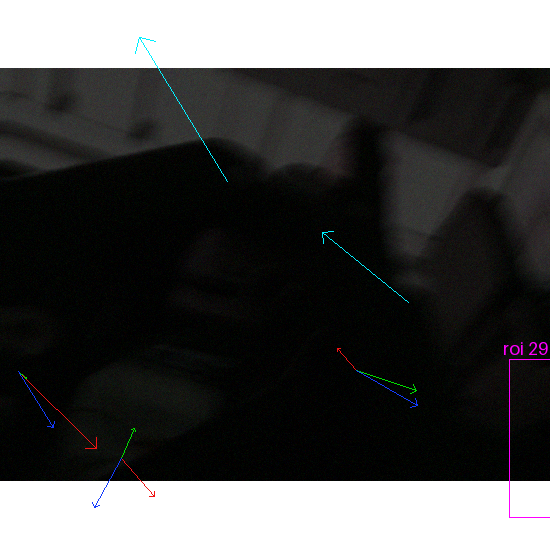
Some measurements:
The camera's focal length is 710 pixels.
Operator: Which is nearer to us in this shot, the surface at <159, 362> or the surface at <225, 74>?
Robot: The surface at <225, 74>
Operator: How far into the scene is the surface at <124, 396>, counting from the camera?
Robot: 1475 millimeters
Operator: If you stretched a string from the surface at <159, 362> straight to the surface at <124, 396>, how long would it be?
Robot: 127 millimeters
